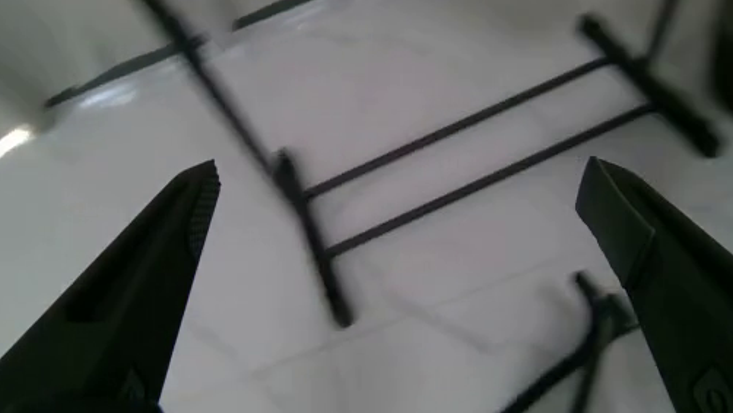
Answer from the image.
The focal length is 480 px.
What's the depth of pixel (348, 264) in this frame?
Looks like 885 mm.

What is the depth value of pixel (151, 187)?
Looks like 1081 mm.

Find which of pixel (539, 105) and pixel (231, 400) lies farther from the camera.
That's pixel (539, 105).

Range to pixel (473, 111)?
Somewhere near 985 mm.

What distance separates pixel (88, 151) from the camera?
The camera is 1186 mm from pixel (88, 151).

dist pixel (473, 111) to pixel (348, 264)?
roughly 413 mm

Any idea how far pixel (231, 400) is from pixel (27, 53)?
About 1025 mm.

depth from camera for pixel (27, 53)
Around 1167 mm.

